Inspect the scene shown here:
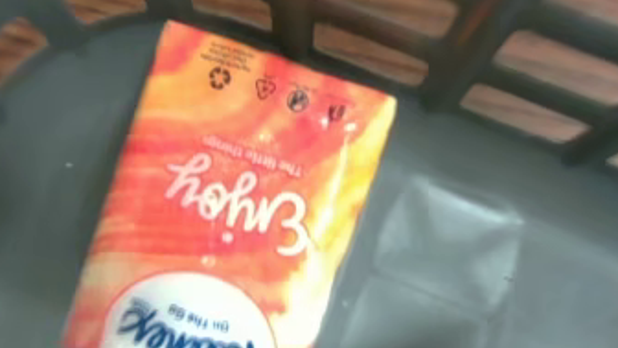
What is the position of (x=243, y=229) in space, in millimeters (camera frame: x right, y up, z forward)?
(-14, -12, 128)

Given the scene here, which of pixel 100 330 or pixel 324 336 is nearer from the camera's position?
pixel 100 330

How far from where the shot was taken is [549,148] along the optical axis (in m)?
0.14

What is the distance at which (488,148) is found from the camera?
0.15m

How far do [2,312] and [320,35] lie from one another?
106 millimetres

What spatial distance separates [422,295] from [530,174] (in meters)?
0.04

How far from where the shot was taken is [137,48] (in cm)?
15.0

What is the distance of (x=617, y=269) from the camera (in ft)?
0.49

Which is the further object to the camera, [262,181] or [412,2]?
[262,181]

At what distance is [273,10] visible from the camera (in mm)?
127

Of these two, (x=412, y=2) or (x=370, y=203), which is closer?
(x=412, y=2)

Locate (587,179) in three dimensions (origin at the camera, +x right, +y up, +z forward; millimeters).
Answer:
(68, -1, 146)

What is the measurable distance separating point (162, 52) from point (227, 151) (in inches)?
1.07

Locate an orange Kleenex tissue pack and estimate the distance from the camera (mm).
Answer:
(228, 221), 128 mm

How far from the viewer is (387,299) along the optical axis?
0.15 meters

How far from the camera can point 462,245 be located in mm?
152

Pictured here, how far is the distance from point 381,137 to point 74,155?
0.261 ft

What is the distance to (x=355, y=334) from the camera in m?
0.15
